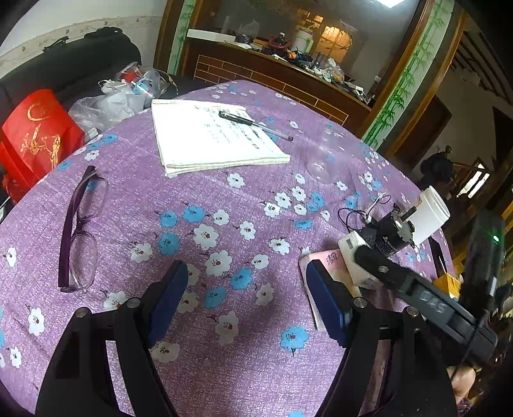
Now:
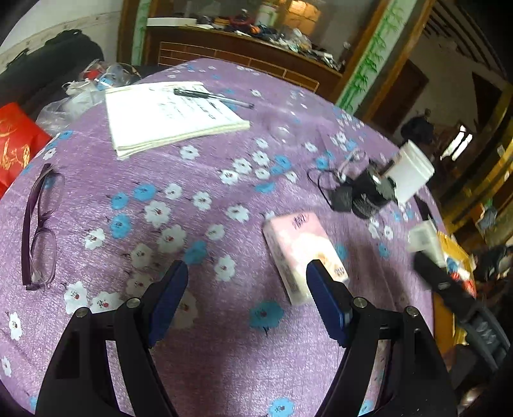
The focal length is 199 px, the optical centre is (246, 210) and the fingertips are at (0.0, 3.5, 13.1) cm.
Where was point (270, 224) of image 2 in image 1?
[306, 258]
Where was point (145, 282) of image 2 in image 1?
[190, 300]
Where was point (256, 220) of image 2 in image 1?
[295, 254]
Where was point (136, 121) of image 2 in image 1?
[184, 140]
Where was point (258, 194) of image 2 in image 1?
[298, 230]
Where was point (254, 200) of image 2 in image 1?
[294, 235]
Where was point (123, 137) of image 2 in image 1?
[172, 154]
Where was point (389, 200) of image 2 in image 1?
[407, 243]
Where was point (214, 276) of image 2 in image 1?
[255, 300]
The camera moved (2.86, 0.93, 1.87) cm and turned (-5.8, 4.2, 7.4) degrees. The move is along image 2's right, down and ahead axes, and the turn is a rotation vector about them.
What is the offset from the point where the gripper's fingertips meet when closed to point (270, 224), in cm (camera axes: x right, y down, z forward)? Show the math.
Match in image 1: (306, 258)
Lens distortion: too large to triangulate
Depth ~ 16.4 cm
Right of the camera = (x - centre x) * depth / focal length = (270 - 246) * 16.4 / 199 = 2.0 cm
Down from the camera = (y - centre y) * depth / focal length = (224 - 210) * 16.4 / 199 = 1.2 cm
Offset = (right, down, depth) - fingertips = (2.0, 1.2, 16.4) - (0.0, 3.5, 13.1) = (2.0, -2.3, 3.3) cm
Between the fingers? no
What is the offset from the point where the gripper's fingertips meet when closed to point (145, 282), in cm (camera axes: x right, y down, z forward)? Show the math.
Match in image 1: (190, 300)
Lens distortion: too large to triangulate
Depth ~ 12.3 cm
Right of the camera ~ -7.3 cm
Down from the camera ~ 5.2 cm
Offset = (right, down, depth) - fingertips = (-7.3, 5.2, 12.3) - (0.0, 3.5, 13.1) = (-7.3, 1.7, -0.8) cm
Between the fingers? no
